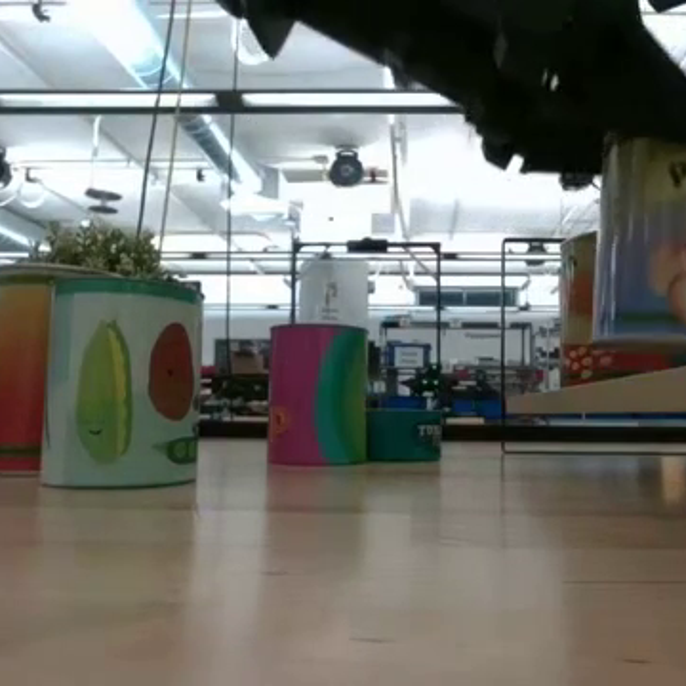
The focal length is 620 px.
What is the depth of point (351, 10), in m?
0.278
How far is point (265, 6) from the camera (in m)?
0.282
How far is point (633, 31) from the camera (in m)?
0.236
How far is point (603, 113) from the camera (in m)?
0.240
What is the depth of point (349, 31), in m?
0.288
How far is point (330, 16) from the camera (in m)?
0.285
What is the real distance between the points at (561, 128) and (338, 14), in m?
0.129
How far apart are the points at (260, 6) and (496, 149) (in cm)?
14.2
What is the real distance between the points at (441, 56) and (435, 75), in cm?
1.0
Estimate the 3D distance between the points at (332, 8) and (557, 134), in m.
0.132
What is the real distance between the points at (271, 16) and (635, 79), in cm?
16.7
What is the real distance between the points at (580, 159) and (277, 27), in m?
0.167
